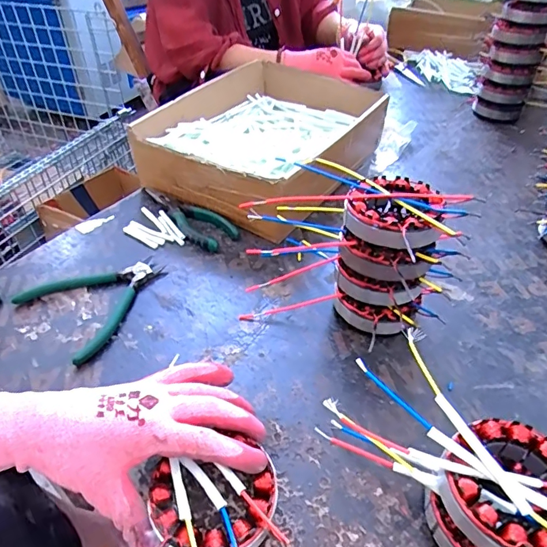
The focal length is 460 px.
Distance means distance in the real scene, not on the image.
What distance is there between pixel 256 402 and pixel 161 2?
0.82 meters

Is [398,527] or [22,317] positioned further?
[22,317]

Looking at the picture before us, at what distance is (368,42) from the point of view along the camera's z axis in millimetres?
910

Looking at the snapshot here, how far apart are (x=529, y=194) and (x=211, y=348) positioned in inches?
20.27

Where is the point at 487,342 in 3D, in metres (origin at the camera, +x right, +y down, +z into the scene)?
(0.212, 0.068, 0.452)

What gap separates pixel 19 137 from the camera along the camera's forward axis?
5.645 feet

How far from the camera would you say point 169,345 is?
43.8cm

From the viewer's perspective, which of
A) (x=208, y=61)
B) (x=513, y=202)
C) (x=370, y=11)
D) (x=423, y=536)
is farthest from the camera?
(x=370, y=11)

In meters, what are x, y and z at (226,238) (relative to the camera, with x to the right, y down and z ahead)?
(-0.058, -0.043, 0.566)

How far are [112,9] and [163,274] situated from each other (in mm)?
934

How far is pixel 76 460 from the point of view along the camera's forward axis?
285mm

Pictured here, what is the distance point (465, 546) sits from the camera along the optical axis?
0.29 m

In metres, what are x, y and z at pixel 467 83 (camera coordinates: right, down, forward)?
(0.388, -0.379, 0.918)

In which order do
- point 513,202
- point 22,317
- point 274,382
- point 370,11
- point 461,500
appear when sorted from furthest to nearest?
point 370,11 > point 513,202 > point 22,317 > point 274,382 > point 461,500

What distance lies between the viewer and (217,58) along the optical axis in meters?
0.87

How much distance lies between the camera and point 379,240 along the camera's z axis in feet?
1.27

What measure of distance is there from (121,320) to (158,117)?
12.20 inches

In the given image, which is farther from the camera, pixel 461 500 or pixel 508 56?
pixel 508 56

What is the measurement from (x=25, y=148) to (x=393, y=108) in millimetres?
1420

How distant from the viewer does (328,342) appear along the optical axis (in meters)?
0.45

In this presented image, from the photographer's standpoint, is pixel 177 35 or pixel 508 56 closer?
pixel 508 56

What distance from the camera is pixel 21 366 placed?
420 millimetres

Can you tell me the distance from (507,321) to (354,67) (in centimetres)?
60.7
